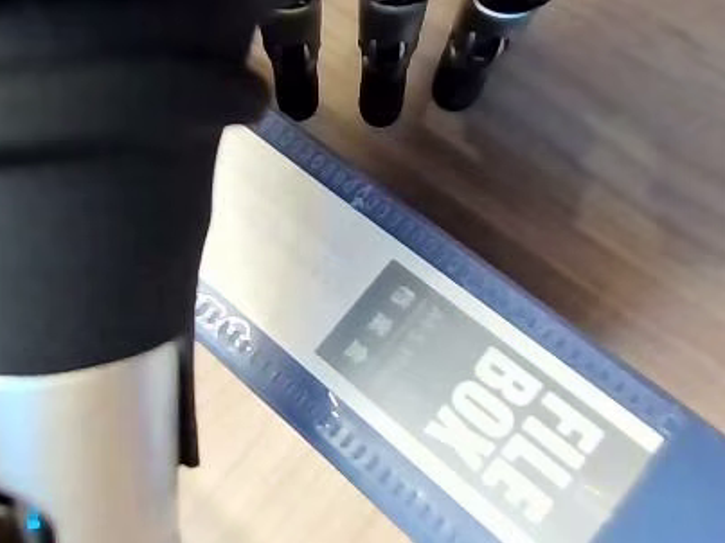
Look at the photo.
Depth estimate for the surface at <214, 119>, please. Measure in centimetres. 5.2 centimetres
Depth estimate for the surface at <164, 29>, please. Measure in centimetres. 4.6 centimetres
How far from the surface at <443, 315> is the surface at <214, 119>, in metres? 0.079 metres
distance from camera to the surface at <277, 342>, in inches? 4.7 inches
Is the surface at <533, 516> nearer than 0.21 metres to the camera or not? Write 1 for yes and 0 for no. 1
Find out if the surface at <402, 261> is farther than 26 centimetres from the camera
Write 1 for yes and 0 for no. 0
